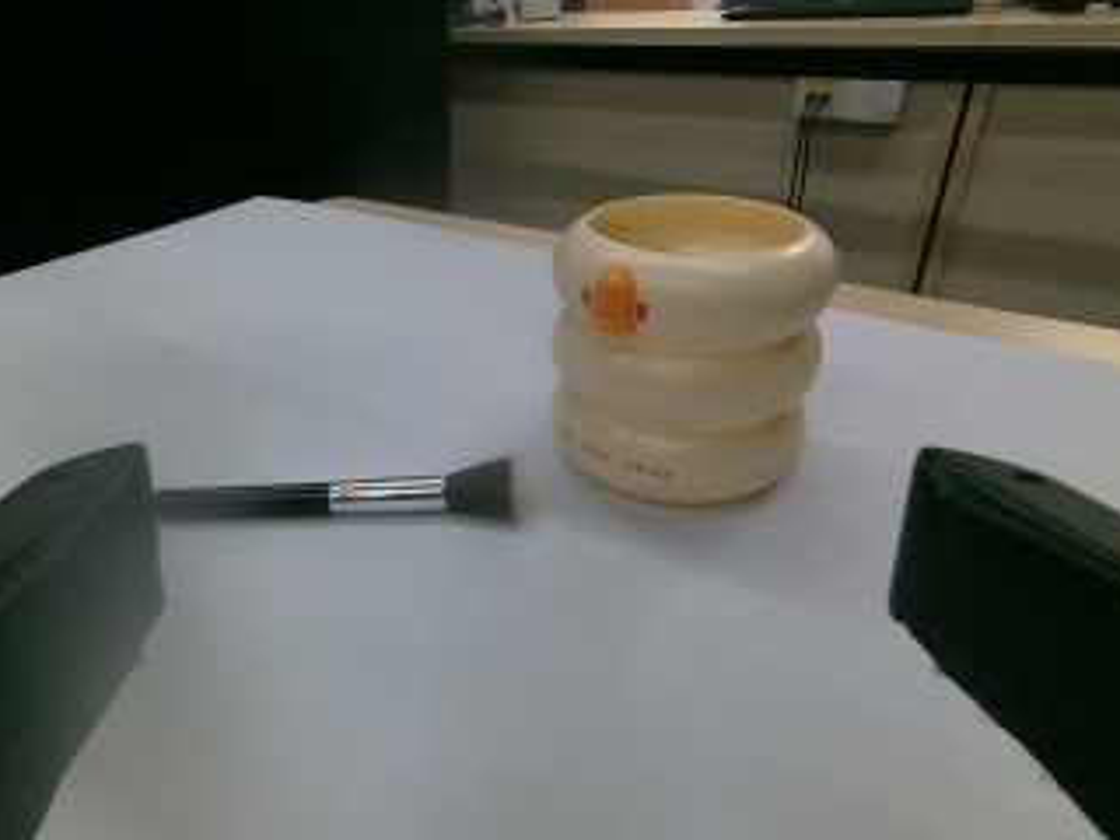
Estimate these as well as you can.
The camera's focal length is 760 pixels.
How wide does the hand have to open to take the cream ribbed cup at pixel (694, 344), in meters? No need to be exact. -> 0.10 meters
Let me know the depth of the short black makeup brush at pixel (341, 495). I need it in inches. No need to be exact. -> 12 inches
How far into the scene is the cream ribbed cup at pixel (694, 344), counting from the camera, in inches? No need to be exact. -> 10 inches
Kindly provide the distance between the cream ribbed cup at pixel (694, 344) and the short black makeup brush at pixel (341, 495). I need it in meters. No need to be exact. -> 0.14 meters
